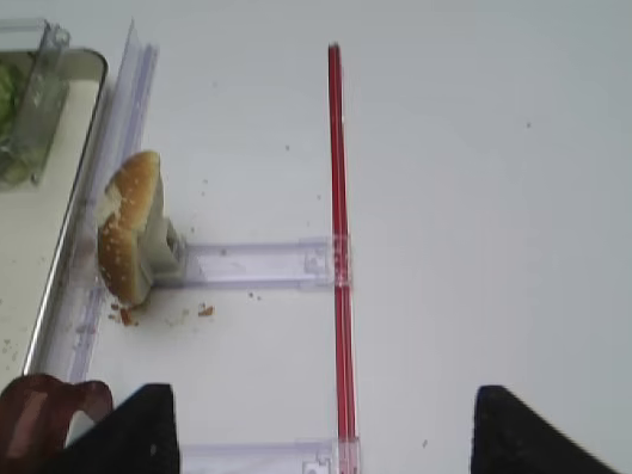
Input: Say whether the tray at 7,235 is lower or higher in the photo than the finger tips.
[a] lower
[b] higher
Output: [b] higher
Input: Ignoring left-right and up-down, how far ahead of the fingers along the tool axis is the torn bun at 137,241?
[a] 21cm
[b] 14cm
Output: [a] 21cm
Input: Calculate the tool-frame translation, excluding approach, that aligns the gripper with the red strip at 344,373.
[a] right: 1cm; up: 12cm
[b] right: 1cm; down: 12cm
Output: [b] right: 1cm; down: 12cm
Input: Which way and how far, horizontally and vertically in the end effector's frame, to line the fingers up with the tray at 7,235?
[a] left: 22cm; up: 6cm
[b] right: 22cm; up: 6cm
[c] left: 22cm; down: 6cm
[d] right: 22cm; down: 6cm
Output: [c] left: 22cm; down: 6cm
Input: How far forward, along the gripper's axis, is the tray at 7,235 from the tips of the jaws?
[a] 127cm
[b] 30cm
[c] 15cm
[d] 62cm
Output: [b] 30cm
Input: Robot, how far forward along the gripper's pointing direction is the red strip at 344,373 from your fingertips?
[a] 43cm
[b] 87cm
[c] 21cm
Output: [c] 21cm
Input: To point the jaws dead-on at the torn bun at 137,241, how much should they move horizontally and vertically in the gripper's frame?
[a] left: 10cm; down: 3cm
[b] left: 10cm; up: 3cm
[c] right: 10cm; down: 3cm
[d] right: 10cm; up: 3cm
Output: [a] left: 10cm; down: 3cm
